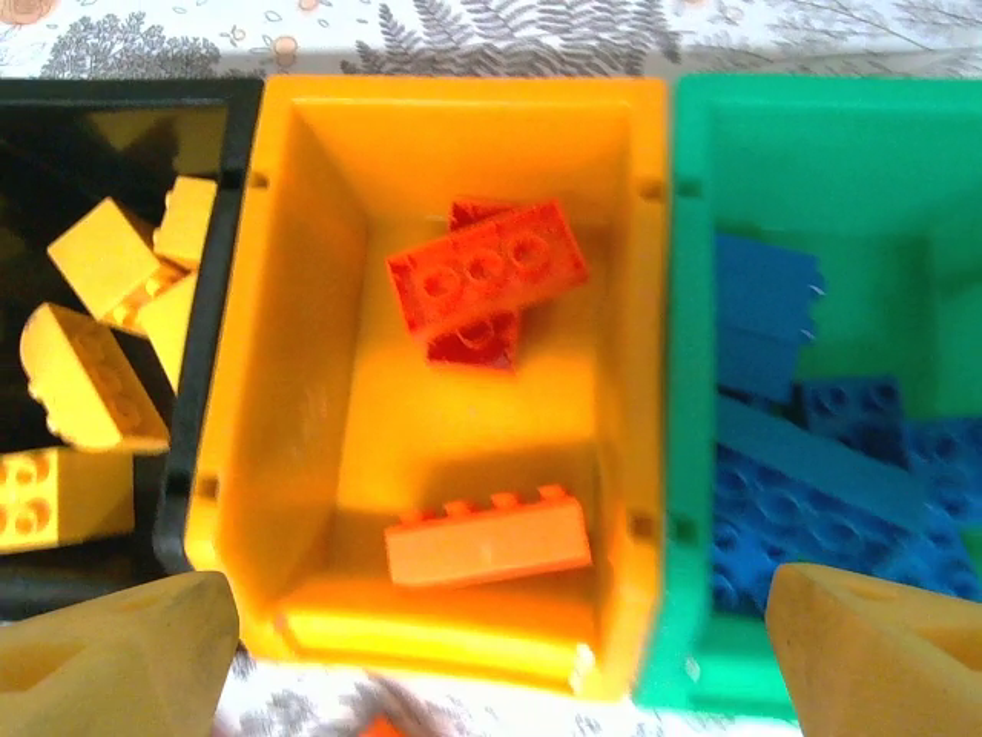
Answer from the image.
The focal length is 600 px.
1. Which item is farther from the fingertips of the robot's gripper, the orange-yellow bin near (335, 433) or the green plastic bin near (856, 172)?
green plastic bin
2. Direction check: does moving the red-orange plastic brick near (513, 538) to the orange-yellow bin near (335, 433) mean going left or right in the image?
left
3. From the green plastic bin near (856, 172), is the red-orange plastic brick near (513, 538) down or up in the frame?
down
